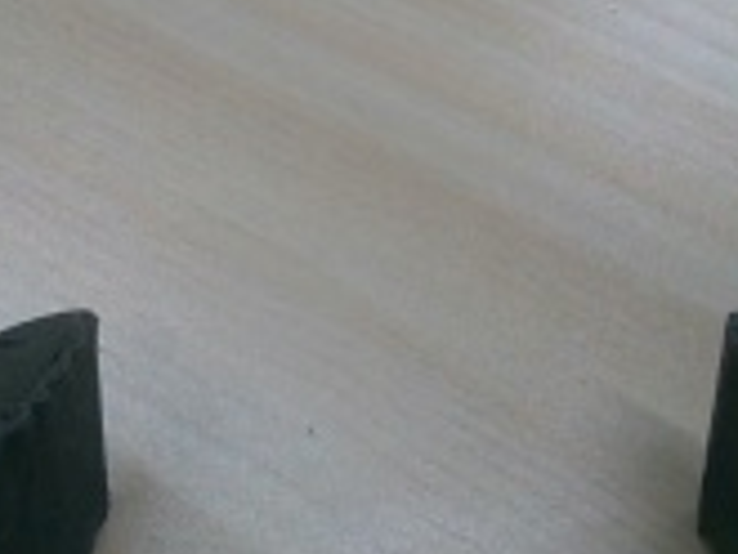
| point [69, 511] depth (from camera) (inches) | 3.2 |
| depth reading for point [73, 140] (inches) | 5.2 |
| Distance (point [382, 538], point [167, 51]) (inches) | 3.0 |
